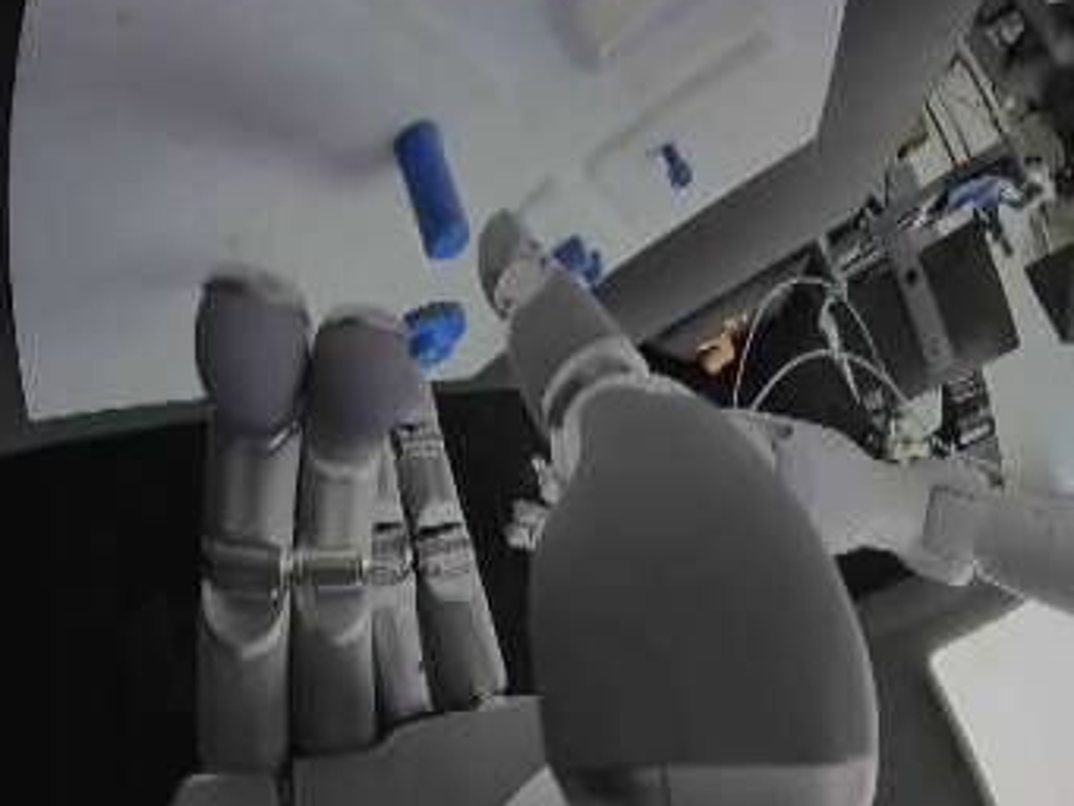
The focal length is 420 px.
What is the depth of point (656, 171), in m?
0.228
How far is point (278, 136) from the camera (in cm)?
11.0
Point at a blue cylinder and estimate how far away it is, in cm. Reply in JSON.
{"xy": [423, 158], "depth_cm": 12.8}
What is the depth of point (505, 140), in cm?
16.5
